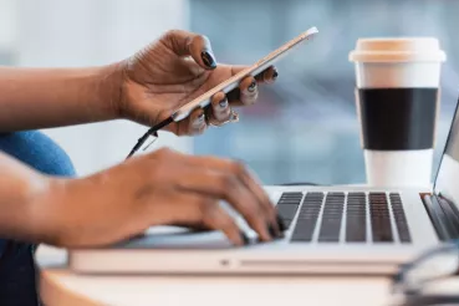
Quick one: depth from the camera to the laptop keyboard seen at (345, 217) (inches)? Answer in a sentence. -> The camera is separated from the laptop keyboard seen at (345, 217) by 37.1 in.
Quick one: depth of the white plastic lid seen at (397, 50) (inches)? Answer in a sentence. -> The camera is separated from the white plastic lid seen at (397, 50) by 46.4 in.
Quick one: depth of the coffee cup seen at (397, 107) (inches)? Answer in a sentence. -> The camera is separated from the coffee cup seen at (397, 107) by 46.9 in.
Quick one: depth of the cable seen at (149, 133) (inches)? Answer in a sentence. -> The camera is separated from the cable seen at (149, 133) by 44.3 in.
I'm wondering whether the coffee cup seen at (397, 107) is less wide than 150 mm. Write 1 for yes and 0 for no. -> 1
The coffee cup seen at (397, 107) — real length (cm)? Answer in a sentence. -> The longest visible dimension of the coffee cup seen at (397, 107) is 14.2 cm.
